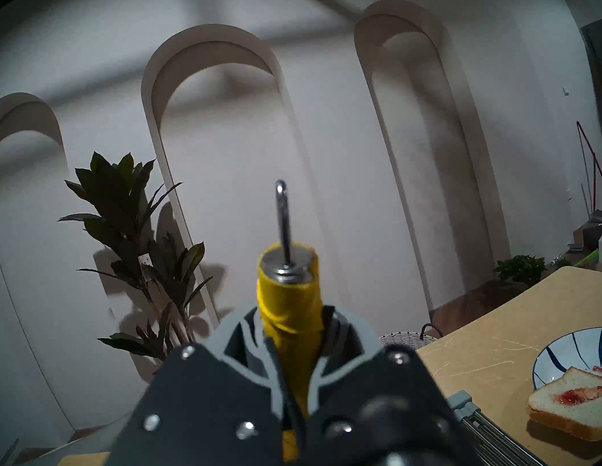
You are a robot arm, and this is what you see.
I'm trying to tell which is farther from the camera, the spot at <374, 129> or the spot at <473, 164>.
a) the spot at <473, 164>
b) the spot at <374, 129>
a)
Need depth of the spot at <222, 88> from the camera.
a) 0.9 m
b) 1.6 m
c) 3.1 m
b)
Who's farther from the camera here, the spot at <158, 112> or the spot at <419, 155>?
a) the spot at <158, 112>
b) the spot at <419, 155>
b)
